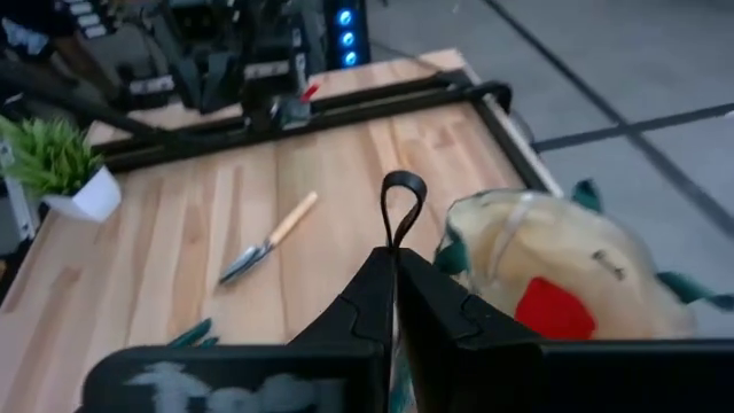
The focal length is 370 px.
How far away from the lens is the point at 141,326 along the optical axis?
0.445m

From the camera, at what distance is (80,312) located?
46.7cm

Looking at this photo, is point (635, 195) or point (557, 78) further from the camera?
point (557, 78)

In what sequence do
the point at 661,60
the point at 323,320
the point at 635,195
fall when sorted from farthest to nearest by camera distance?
the point at 661,60 → the point at 635,195 → the point at 323,320

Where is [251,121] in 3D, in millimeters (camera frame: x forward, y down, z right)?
(634, -142, -192)

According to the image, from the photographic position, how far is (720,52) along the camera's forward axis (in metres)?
2.066

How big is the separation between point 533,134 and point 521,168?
4.721 ft

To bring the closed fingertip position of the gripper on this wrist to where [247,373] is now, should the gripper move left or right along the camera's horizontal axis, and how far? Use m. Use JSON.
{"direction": "left", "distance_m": 0.021}

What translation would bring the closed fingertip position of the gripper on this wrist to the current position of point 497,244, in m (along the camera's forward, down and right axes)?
(0.257, 0.022, 0.120)

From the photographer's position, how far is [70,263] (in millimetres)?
519

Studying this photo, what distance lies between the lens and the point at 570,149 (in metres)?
1.719

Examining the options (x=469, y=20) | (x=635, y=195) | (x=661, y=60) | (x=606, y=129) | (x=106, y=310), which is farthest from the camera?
(x=469, y=20)

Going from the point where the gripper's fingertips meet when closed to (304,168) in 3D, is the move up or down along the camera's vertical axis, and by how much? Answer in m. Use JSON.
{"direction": "up", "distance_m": 0.076}

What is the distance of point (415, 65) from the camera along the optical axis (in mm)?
755

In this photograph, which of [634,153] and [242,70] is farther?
[634,153]

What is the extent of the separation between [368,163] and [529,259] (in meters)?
0.303

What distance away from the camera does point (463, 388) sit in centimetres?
5.9

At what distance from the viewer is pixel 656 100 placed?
187.2 cm

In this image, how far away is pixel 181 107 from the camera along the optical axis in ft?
2.423

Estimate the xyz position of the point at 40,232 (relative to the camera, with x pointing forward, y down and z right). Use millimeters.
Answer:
(565, 43, -497)

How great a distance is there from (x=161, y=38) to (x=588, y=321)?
0.484m

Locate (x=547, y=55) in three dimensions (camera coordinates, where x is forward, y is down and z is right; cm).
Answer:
(223.9, -90.0, 111.2)

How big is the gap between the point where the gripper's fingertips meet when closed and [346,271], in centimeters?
36.5

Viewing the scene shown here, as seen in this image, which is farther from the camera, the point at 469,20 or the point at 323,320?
the point at 469,20

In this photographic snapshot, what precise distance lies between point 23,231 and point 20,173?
145 mm

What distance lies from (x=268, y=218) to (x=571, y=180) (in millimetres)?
1487

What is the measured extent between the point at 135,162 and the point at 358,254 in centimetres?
43.5
